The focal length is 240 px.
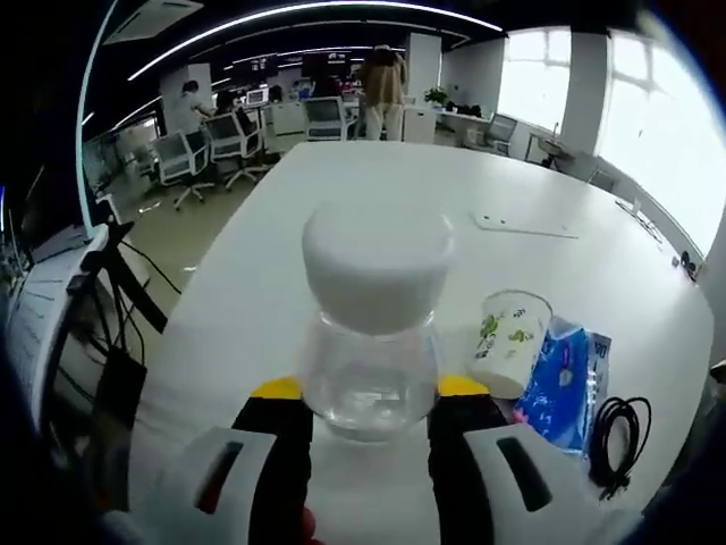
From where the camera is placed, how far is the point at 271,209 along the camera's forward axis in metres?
0.40

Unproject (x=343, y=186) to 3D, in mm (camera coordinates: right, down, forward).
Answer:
(-57, -173, 471)

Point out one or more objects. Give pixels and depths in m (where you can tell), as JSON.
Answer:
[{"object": "white paper cup", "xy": [508, 341], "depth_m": 0.153}, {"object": "broad white screw cap", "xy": [377, 269]}, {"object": "clear plastic jar", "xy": [371, 370]}, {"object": "blue tissue pack", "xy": [563, 372], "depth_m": 0.154}, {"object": "coiled black cable", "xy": [616, 441]}]

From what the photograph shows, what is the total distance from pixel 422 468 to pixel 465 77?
21.138 ft

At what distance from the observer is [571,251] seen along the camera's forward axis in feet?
1.13

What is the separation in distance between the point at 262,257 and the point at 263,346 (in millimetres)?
140

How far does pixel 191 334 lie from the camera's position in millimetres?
204

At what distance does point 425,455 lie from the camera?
0.14 metres

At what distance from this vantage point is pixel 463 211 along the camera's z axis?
412mm

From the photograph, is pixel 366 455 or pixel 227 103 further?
pixel 227 103

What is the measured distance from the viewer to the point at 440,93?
8.690 ft

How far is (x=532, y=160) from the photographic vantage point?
7.824 ft

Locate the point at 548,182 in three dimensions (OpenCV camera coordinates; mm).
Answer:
(667, -331, 669)

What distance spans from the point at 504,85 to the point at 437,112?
209.1 centimetres

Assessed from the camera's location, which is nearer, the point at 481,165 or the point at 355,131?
the point at 481,165

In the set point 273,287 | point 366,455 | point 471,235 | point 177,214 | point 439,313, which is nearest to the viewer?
point 366,455

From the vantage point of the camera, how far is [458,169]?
604 millimetres

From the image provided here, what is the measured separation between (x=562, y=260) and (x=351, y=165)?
531 millimetres
